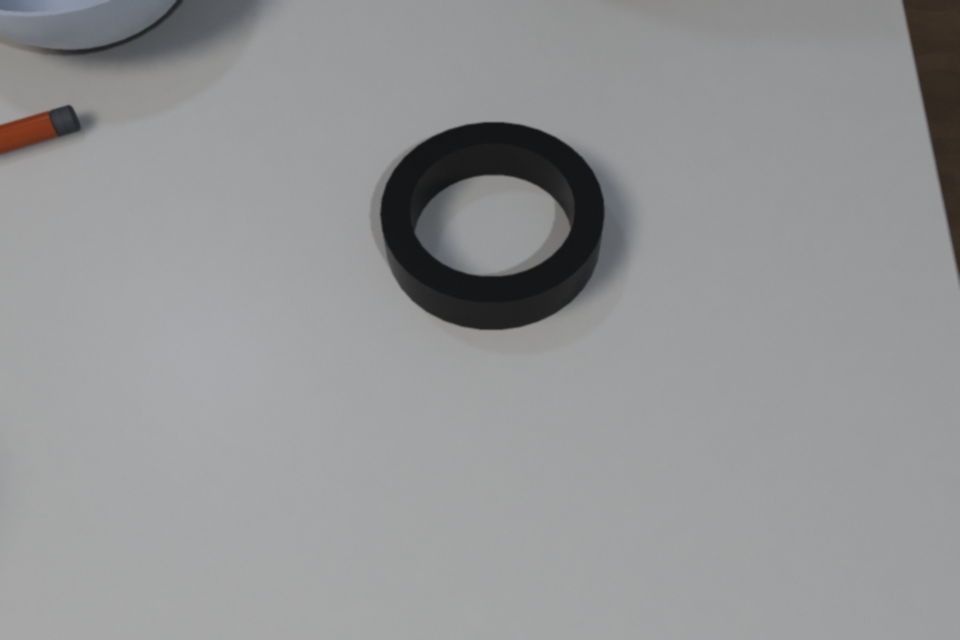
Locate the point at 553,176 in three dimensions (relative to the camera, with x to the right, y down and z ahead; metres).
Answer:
(0.035, -0.069, 0.475)

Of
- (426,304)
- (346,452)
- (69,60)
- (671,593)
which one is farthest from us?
(69,60)

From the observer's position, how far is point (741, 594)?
1.274 ft

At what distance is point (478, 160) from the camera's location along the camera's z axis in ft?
1.59

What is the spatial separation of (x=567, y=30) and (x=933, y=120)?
1.25m

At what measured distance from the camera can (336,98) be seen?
1.723ft

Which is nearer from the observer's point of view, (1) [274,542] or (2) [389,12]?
(1) [274,542]

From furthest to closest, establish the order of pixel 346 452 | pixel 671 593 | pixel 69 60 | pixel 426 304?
pixel 69 60 > pixel 426 304 > pixel 346 452 > pixel 671 593

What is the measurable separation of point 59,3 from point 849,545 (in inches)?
19.63

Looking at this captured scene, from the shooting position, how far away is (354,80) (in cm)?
53.1

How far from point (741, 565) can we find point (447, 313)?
6.47 inches

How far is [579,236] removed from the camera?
44.7 centimetres

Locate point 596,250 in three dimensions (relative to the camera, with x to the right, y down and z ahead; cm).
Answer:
(5.3, -3.2, 45.1)

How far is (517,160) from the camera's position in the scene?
19.03 inches

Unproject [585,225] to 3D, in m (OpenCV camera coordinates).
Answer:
(0.048, -0.043, 0.450)

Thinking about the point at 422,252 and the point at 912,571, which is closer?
the point at 912,571

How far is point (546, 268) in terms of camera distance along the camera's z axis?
439 mm

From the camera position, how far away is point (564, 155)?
0.47m

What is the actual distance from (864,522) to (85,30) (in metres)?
0.43

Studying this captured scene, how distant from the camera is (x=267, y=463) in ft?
1.38

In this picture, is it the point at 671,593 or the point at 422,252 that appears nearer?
the point at 671,593

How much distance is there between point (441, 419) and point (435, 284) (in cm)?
5.9

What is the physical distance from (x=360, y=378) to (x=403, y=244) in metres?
0.06
